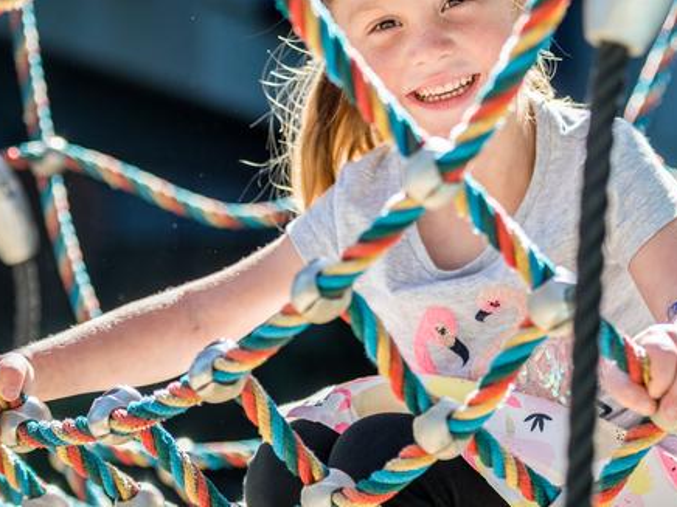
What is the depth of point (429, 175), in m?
1.39
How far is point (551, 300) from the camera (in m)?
1.40
